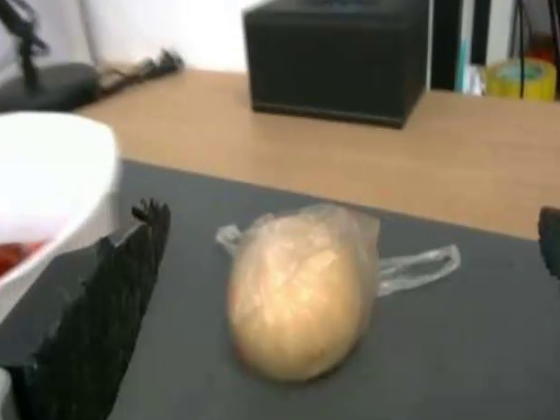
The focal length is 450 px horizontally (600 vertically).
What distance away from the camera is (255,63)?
1.771 ft

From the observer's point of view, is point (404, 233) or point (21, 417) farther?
point (404, 233)

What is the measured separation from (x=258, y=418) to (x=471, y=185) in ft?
0.813

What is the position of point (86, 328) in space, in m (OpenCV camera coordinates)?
(-0.037, 0.017, 0.088)

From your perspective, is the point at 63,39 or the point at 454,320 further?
the point at 63,39

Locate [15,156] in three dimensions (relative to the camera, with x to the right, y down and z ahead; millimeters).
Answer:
(-182, -28, 324)

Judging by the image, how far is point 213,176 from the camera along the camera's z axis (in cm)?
44.6

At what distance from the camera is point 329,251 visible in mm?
230

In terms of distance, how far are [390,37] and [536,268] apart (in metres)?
0.243

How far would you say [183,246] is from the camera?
35.5 cm

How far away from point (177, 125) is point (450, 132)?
319 millimetres

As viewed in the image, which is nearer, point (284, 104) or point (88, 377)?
point (88, 377)

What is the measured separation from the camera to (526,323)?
254mm

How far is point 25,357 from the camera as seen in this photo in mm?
75

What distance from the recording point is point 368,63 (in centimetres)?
47.6

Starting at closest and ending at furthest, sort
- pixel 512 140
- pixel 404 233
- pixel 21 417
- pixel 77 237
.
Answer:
pixel 21 417
pixel 77 237
pixel 404 233
pixel 512 140

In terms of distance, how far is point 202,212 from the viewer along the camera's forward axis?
389 millimetres

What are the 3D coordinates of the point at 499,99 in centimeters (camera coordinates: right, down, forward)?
(26.3, -10.0, 51.1)

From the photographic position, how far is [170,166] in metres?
0.469

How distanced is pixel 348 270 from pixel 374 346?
50 millimetres

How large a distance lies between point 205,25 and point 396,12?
35.3 cm

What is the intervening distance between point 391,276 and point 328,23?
26.1cm

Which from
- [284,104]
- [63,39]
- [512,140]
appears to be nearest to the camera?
[512,140]
